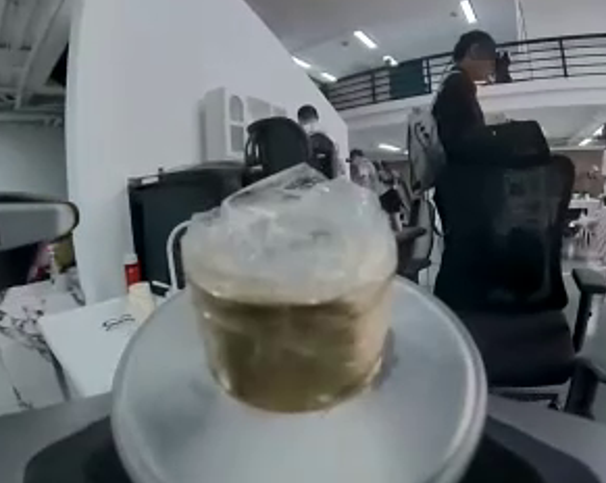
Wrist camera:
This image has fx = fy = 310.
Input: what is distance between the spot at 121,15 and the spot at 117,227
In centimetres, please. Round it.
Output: 111 cm
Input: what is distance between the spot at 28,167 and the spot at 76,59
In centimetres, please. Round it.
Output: 369 cm
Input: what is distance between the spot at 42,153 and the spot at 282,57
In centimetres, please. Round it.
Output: 367 cm
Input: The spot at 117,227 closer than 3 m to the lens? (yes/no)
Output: yes
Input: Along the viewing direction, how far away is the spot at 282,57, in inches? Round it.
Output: 143 in
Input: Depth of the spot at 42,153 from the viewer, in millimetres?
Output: 3723 mm
